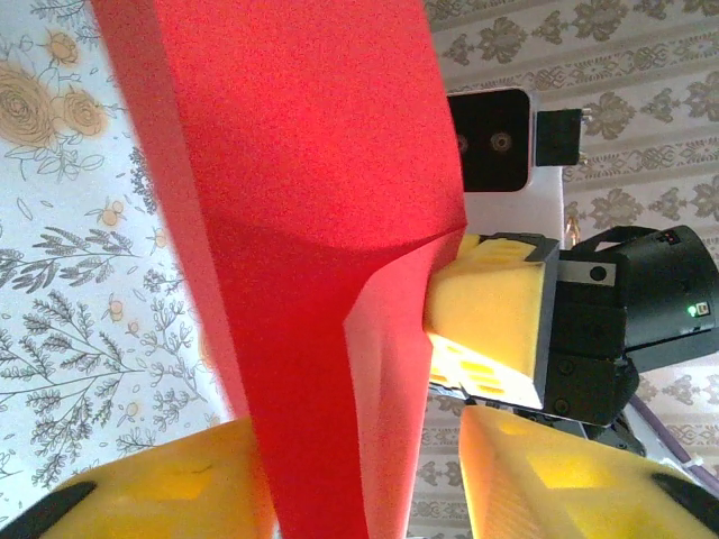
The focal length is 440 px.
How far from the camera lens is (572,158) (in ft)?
0.585

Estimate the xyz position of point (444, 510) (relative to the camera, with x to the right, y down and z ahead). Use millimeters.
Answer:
(144, 428, 773)

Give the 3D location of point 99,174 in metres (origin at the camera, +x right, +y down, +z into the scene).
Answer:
(-0.175, -0.063, 0.287)

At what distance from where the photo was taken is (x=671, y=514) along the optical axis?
54 millimetres

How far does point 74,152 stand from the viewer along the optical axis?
0.271 metres

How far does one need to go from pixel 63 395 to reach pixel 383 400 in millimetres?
242

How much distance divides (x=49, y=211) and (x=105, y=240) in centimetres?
3.9

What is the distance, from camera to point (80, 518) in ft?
0.184

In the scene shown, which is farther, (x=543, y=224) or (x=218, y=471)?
(x=543, y=224)

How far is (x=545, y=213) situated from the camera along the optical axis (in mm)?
188

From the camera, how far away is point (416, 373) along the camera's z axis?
4.18 inches

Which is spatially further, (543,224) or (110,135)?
(110,135)

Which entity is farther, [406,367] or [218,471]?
[406,367]

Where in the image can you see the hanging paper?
(314, 225)

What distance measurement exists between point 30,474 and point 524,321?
26.0 cm

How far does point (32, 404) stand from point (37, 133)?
15.2cm

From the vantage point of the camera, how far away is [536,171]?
0.597 ft

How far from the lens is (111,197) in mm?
295
